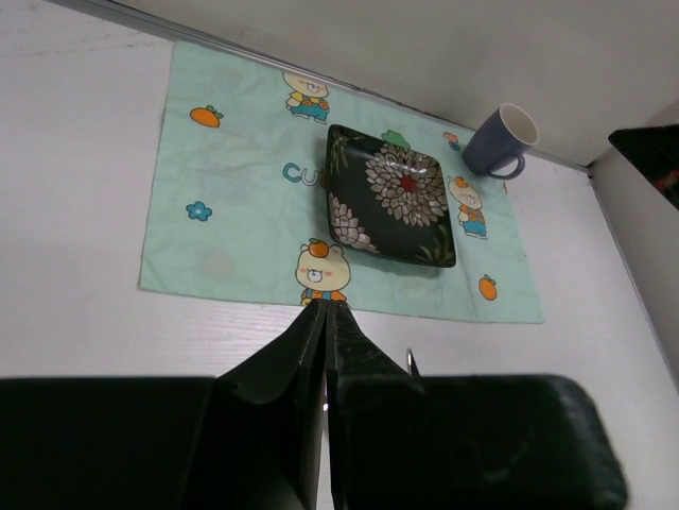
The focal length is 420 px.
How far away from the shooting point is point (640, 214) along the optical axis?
2.781ft

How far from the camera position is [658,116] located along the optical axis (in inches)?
32.40

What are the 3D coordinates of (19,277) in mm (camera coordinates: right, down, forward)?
(-276, 14, 351)

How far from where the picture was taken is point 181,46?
0.539m

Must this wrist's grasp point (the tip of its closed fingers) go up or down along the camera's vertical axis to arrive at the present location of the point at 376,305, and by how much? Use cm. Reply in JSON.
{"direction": "down", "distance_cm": 3.7}

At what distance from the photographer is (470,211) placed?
655mm

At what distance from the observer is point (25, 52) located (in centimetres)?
44.0

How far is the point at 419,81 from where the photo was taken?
686 millimetres

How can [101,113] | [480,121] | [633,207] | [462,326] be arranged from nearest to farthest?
[101,113] < [462,326] < [480,121] < [633,207]

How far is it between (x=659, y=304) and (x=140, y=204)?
911 mm

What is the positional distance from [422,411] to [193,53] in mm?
620

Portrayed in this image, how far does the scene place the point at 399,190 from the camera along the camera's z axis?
1.949 feet

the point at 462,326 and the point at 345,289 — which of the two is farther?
the point at 462,326

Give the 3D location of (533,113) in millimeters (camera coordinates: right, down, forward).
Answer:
(360, -279, 778)

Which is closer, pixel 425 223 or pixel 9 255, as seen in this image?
pixel 9 255

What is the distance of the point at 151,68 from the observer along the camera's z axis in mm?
503

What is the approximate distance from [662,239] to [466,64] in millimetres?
528

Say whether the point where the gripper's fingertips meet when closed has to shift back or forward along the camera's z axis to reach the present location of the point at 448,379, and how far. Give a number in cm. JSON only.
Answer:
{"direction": "back", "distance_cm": 11.6}

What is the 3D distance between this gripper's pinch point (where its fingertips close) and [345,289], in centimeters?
34.4

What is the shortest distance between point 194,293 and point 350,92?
41.7 centimetres

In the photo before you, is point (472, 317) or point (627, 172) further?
point (627, 172)

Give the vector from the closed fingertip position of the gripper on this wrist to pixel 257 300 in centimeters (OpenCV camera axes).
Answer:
(-8.4, 2.5, 28.8)

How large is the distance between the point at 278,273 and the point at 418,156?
0.300 metres

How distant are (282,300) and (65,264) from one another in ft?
0.674

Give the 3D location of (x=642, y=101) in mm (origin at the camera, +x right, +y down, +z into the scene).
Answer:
(571, -303, 782)

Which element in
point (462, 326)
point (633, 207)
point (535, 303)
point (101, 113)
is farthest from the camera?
point (633, 207)

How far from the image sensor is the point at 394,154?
609 millimetres
